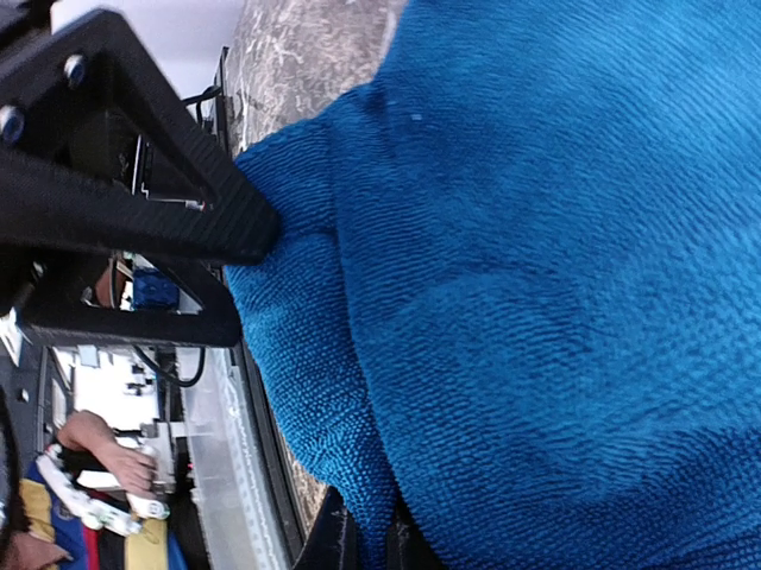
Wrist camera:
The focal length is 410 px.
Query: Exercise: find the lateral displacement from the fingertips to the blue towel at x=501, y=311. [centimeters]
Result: Roughly 2.3 cm to the right for the blue towel at x=501, y=311.
